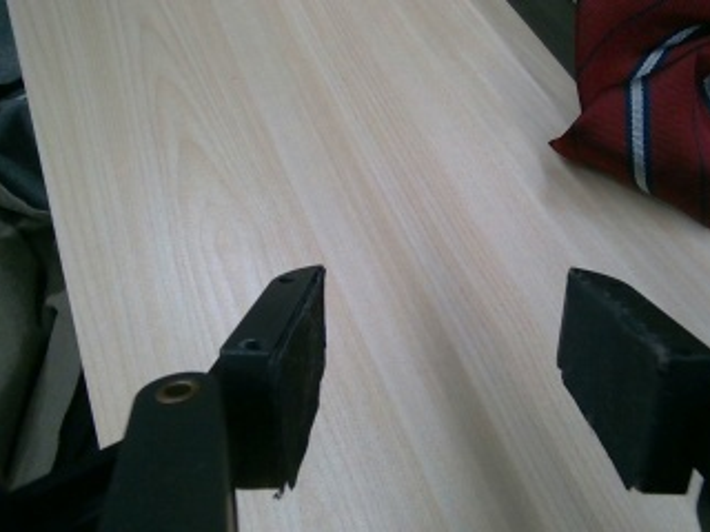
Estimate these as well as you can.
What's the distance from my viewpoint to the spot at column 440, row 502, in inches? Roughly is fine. ~6 in
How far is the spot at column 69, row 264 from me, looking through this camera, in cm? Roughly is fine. ~22 cm
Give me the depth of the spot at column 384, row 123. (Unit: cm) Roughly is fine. ~20 cm
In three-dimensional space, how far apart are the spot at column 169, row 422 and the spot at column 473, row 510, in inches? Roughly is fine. ~5 in
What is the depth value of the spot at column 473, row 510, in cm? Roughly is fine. ~15 cm
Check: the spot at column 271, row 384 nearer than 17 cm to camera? Yes
